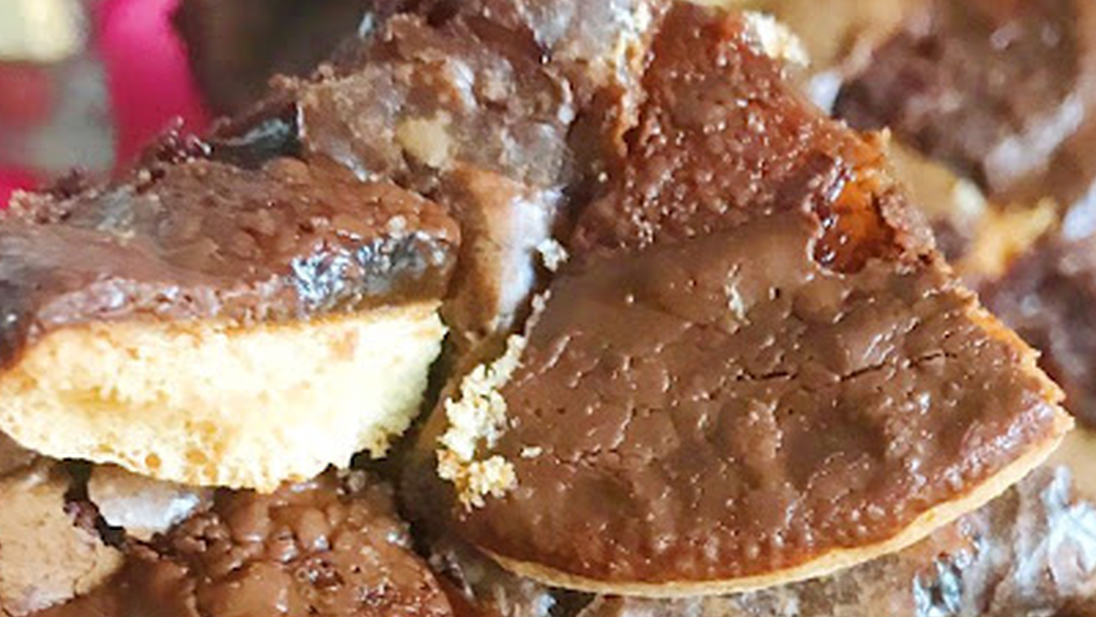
| the sponge biscuit piece at column 738, row 357 observed depth | 0.12 m |
